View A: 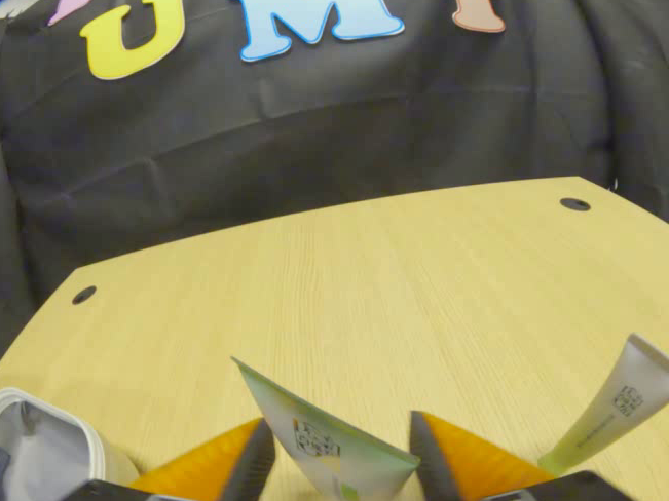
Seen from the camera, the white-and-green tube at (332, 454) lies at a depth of nine centimetres.
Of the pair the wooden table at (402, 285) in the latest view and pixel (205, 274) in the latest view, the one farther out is pixel (205, 274) in the latest view.
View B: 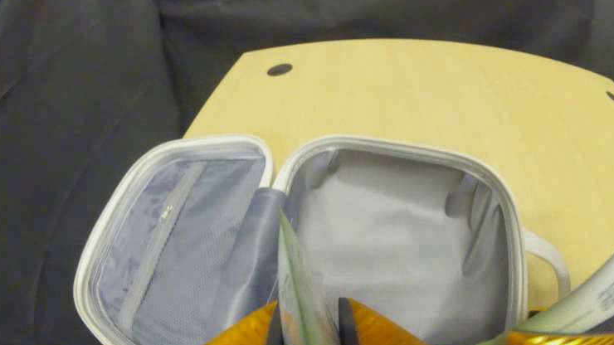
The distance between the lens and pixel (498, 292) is seventeen centimetres.
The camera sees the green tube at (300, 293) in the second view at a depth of eleven centimetres.
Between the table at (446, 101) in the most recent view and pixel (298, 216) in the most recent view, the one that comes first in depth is pixel (298, 216) in the most recent view.
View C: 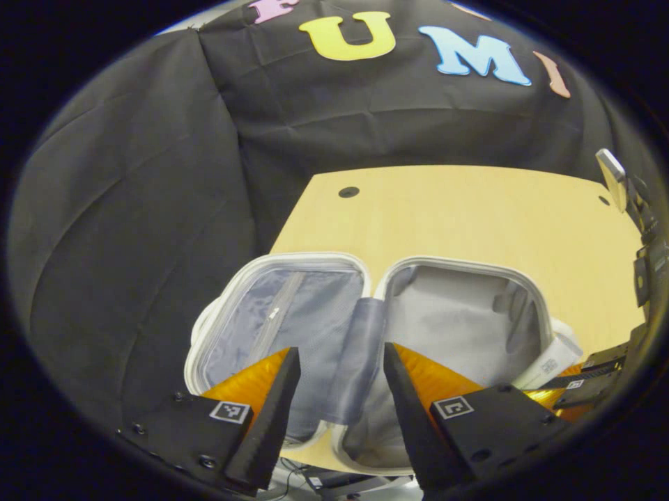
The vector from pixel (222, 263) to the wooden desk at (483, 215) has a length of one hundred centimetres.
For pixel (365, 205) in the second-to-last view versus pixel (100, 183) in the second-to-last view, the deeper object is pixel (100, 183) in the second-to-last view.
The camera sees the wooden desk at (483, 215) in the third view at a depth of forty-two centimetres.
